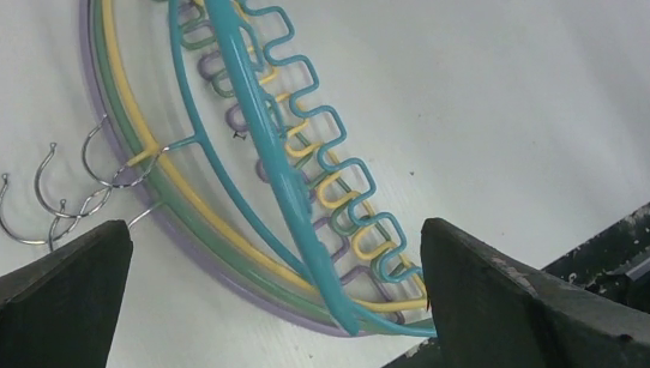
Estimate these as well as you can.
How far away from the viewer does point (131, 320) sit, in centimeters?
34.4 centimeters

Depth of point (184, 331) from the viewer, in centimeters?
35.7 centimeters

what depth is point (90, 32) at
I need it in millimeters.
370 millimeters

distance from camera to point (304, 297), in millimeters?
380 millimeters

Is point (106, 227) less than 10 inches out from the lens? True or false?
true

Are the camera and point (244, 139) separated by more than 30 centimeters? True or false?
true

